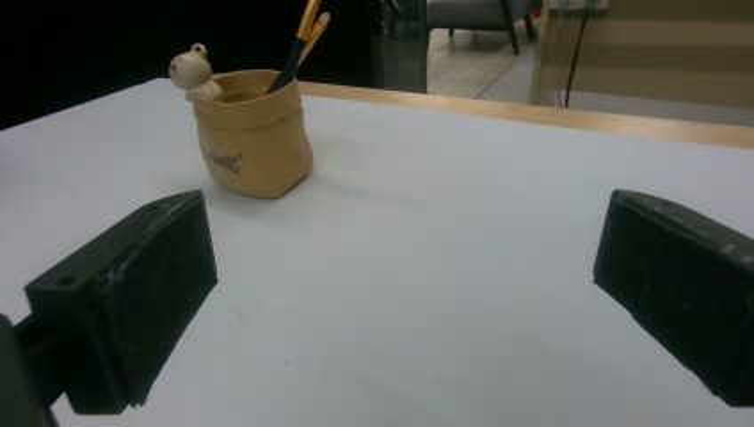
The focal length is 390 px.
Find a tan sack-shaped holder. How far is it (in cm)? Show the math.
Pixel: (255, 146)
Edge pixels: (202, 145), (303, 124)
Span in the image = sqrt((303 - 202)**2 + (145 - 124)**2) = 103 px
Real span ~ 7.5 cm
Depth = focal length * real span / span in the image = 390 * 7.5 / 103 = 28.4 cm
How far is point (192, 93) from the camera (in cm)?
26.4
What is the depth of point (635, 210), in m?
0.078
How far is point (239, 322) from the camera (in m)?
0.199
